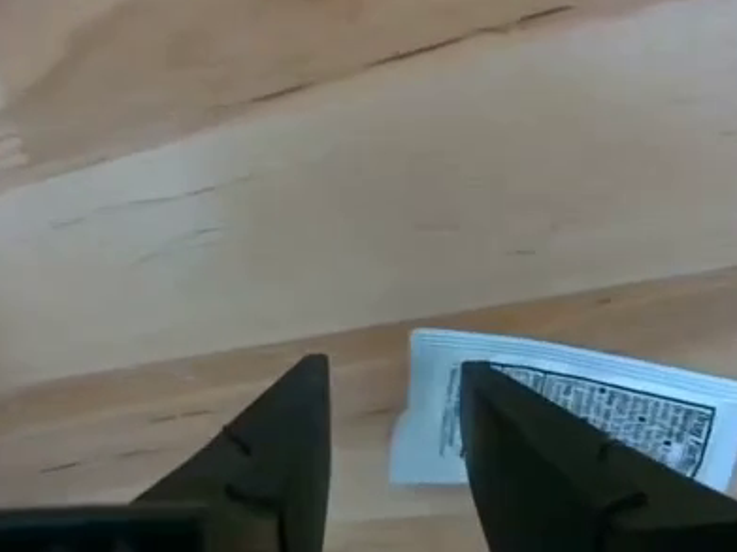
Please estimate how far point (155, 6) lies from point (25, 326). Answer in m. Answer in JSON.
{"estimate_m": 0.09}
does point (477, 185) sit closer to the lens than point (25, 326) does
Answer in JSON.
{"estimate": true}
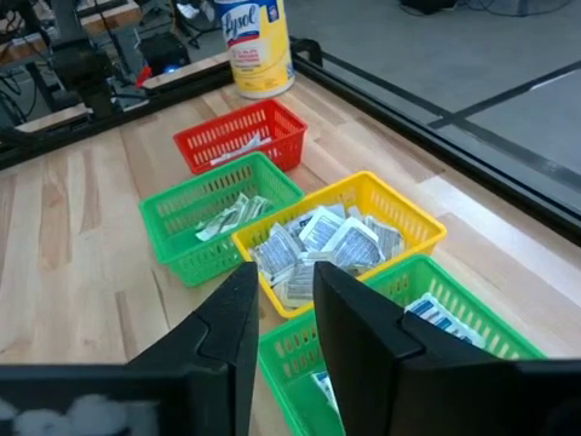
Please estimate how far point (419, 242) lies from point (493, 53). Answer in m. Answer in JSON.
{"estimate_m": 2.52}
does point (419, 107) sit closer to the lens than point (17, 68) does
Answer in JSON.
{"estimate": false}
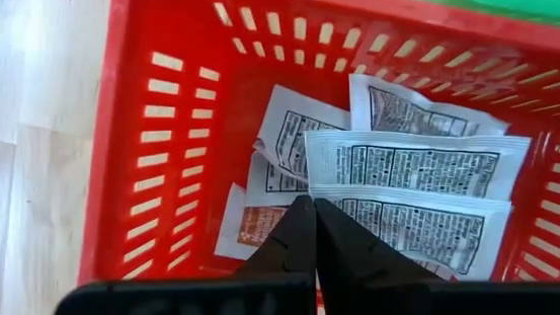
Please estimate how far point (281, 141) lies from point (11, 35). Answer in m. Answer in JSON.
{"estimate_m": 0.12}
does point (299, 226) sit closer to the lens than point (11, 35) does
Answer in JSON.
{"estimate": true}
